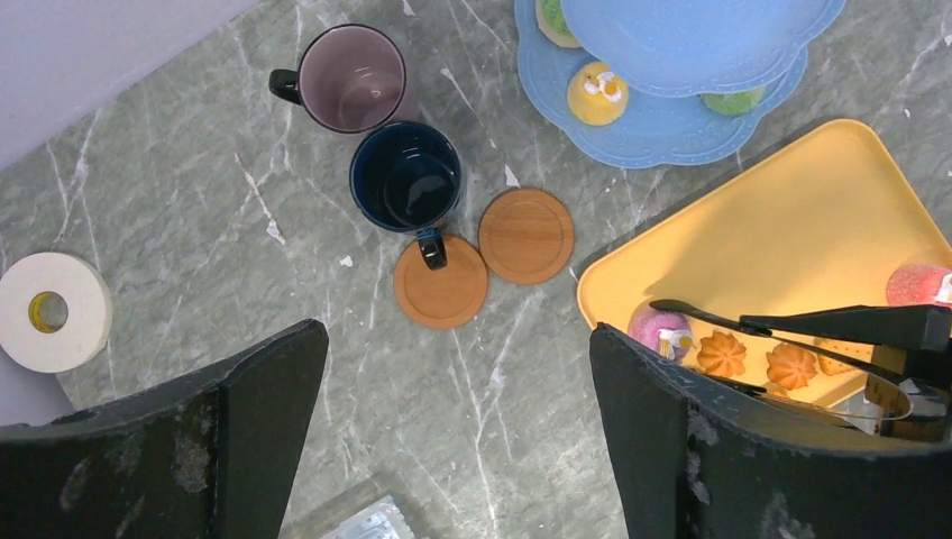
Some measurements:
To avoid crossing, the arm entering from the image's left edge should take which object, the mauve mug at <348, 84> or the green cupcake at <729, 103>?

The mauve mug.

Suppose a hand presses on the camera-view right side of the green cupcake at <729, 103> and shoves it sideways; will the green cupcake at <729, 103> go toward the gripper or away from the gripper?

Toward the gripper.

